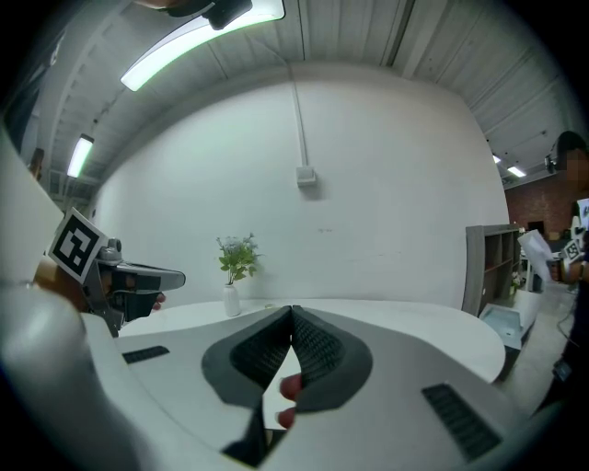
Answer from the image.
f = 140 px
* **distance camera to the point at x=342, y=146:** 60.3 cm.
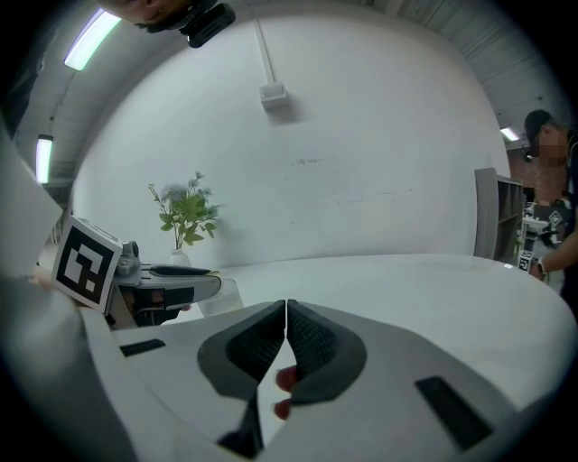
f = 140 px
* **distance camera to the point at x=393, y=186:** 37.6 cm.
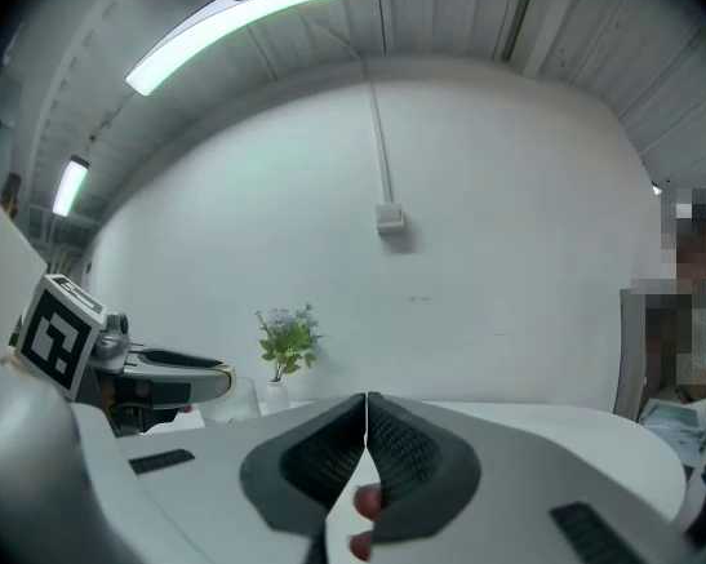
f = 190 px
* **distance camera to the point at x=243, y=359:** 66.0 cm.
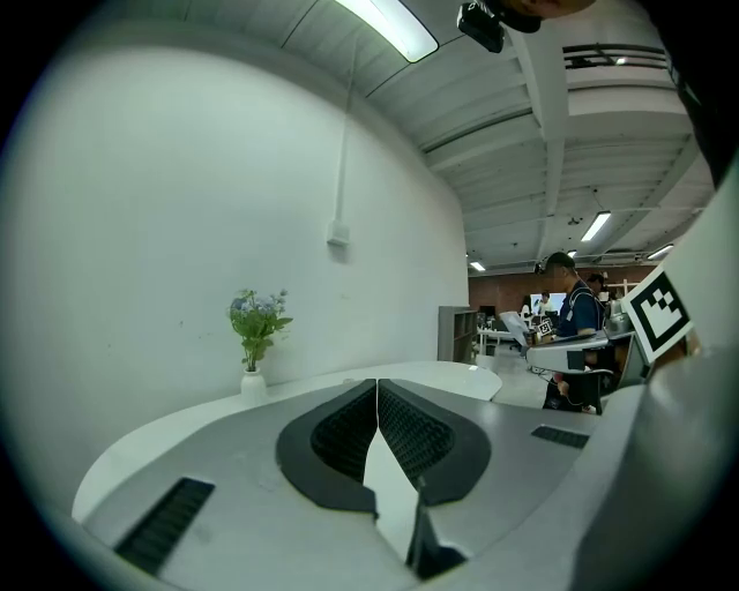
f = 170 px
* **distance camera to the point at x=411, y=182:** 111.8 cm.
